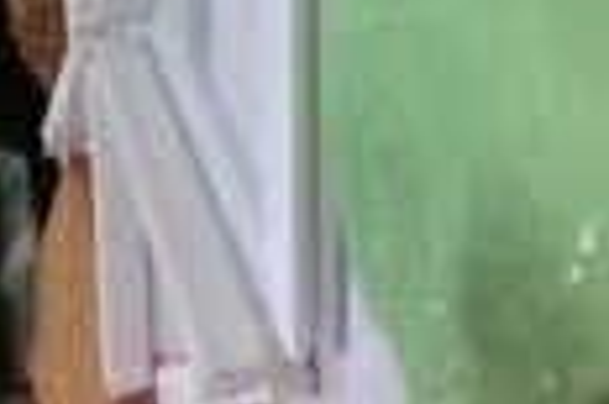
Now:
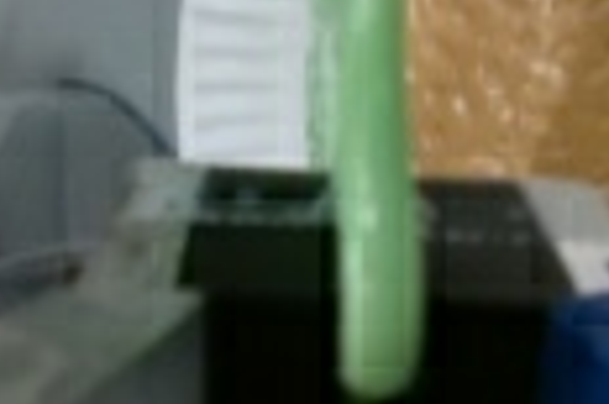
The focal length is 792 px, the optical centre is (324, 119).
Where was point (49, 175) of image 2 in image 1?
out of view
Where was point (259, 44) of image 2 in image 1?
out of view
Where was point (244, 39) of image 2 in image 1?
out of view
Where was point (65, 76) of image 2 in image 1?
out of view
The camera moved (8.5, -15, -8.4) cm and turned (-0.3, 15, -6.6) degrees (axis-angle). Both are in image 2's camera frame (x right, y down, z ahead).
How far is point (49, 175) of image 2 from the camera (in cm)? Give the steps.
Match in image 1: out of view, so can't triangulate
Depth by eye: about 26.8 cm
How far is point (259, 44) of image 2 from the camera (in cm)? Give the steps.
Match in image 1: out of view, so can't triangulate
Depth by eye: about 19.5 cm
